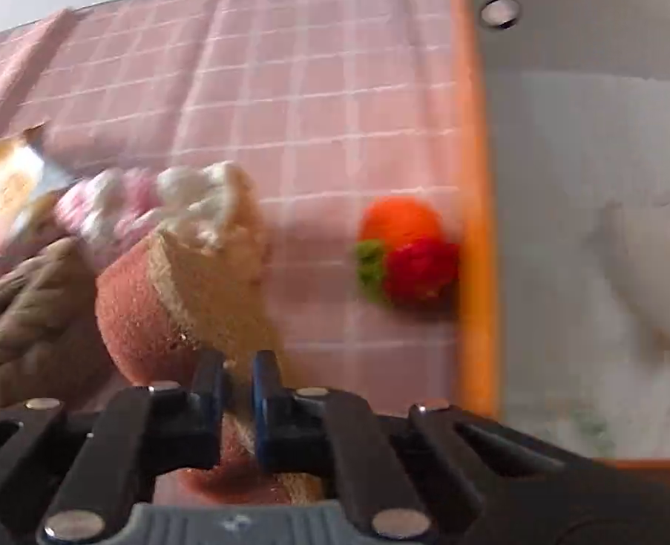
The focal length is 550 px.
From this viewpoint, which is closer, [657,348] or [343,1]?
[657,348]

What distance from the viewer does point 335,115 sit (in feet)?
1.13

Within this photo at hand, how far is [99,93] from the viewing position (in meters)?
0.40

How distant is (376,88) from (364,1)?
128mm

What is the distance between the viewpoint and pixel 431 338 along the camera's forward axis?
25.0 cm

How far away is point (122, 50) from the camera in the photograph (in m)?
0.44

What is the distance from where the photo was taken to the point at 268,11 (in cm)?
44.0

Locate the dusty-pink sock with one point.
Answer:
(168, 320)

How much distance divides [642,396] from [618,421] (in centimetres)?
1.7

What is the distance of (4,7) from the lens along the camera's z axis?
1.38m

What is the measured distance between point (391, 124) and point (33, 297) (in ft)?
0.75

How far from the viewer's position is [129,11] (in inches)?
19.17

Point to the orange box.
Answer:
(475, 208)

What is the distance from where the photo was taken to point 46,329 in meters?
0.23

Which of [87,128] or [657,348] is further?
[87,128]

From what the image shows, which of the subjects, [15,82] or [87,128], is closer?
[87,128]

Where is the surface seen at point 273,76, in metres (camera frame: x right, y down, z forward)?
(-0.042, -0.140, 0.379)

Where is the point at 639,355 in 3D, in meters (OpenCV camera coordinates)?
(0.141, 0.039, 0.226)

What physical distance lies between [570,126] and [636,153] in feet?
0.15
